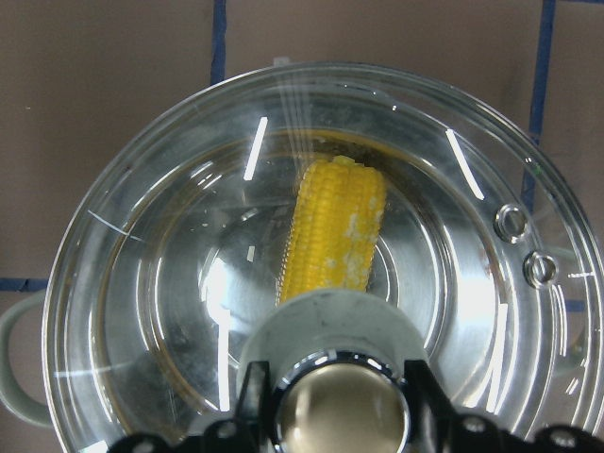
the spot at pixel (358, 107) vs the spot at pixel (52, 58) nearer: spot at pixel (358, 107)
the spot at pixel (386, 120) / the spot at pixel (556, 114) distance (inches): 7.9
the spot at pixel (386, 120) depth (inches): 8.1
the spot at pixel (485, 217) camera range (inches): 8.5
